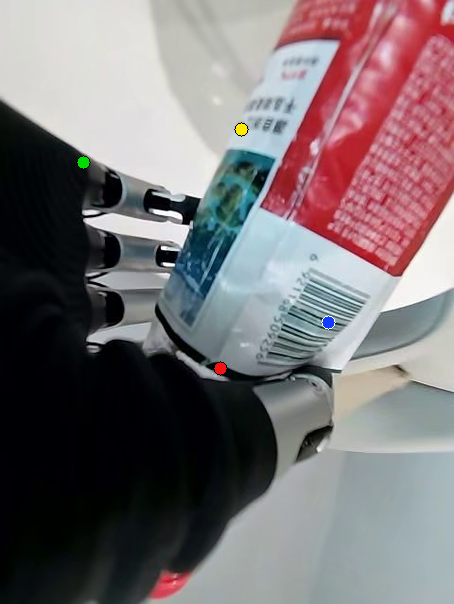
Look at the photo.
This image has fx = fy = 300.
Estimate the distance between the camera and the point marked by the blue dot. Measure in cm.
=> 9.2
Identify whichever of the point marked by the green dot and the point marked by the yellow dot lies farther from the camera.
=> point marked by the yellow dot
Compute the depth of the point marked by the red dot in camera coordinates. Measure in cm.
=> 9.5
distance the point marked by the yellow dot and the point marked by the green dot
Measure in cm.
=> 5.1
